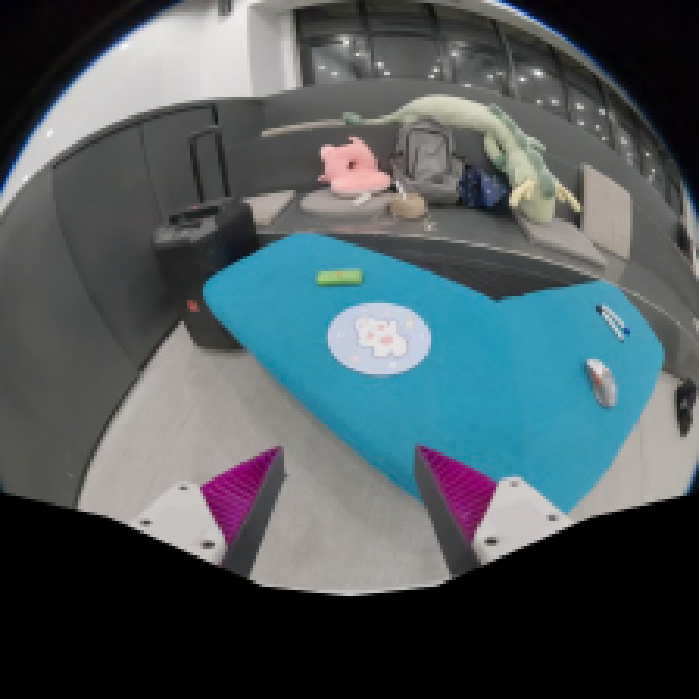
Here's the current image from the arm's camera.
Range to the grey sofa seen at 313,207?
[a] 105.0 cm
[b] 158.9 cm
-> a
What's the range from the camera to the spot at 117,344?
[a] 653.0 cm
[b] 83.8 cm
[c] 329.3 cm
[d] 166.1 cm
-> b
Tell me how far it is between the spot at 429,238 and the spot at 372,263.
[a] 28.1 cm
[b] 60.3 cm
[c] 129.0 cm
-> a
Checking: how far is the spot at 307,298 from my camera right now?
[a] 135.7 cm
[b] 14.0 cm
[c] 63.7 cm
[d] 29.9 cm
-> c
How much distance separates the camera from the black case seen at 195,235?
[a] 13.0 cm
[b] 22.6 cm
[c] 68.1 cm
[d] 39.2 cm
-> c
Camera-wise, the teal table seen at 469,391 or the spot at 429,238, which is closer?
[a] the teal table seen at 469,391
[b] the spot at 429,238
-> a
I need to know which is nearer the camera, the spot at 460,310 or the spot at 469,170.
[a] the spot at 469,170
[b] the spot at 460,310
-> b
Which is at less depth: the spot at 372,263 or the spot at 391,210?
[a] the spot at 372,263
[b] the spot at 391,210
-> a
